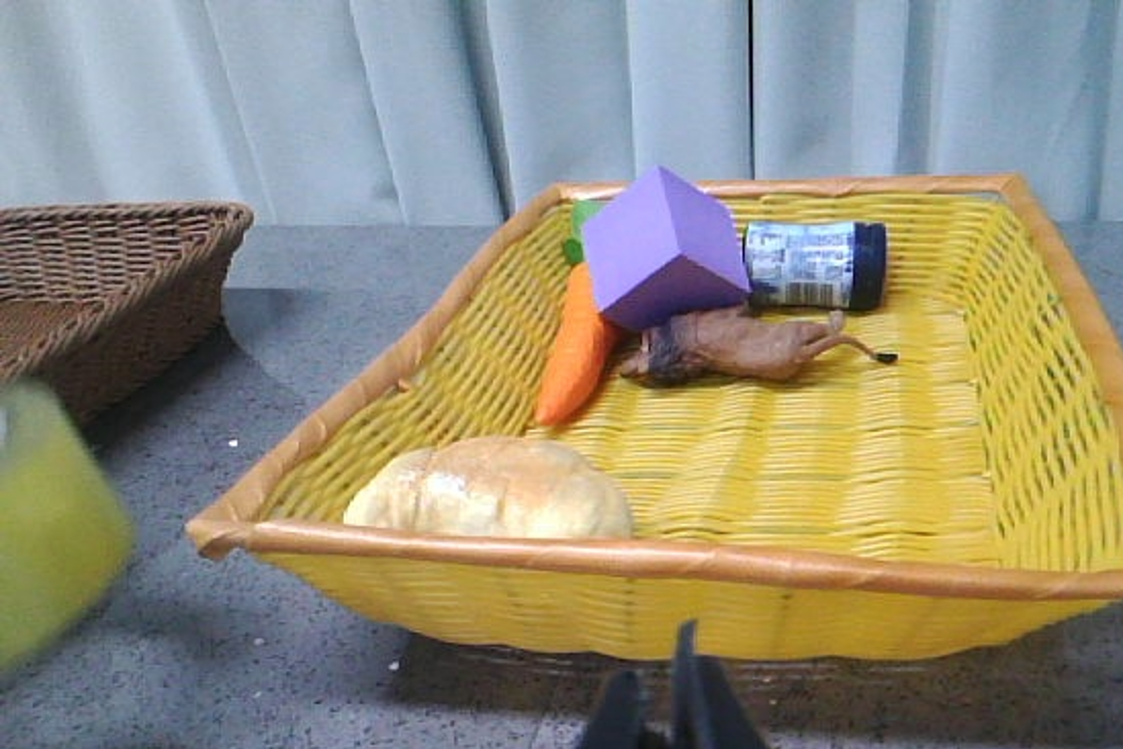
To fit around the purple block, the fingers should spread 7.9 cm.
Of the carrot and the yellow basket, the more distant from the viewpoint is the carrot.
In the real scene, the purple block located at <661, 244> and the carrot located at <584, 342> are separated by 6.2 cm, point to point.
